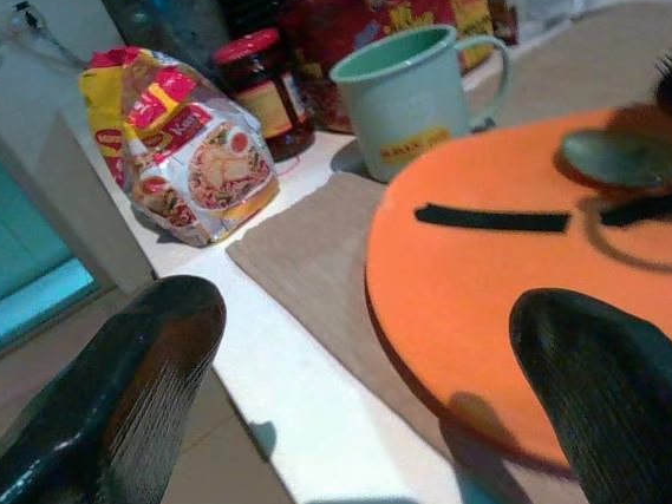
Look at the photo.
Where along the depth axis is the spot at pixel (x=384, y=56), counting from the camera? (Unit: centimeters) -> The depth is 34.3 centimeters.
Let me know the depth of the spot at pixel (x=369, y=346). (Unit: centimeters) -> It's 21.6 centimeters away.
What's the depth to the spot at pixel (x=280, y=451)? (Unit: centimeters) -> The depth is 19.0 centimeters.
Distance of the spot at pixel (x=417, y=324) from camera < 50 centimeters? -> yes
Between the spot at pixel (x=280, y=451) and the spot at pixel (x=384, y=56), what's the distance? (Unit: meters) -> approx 0.272 meters
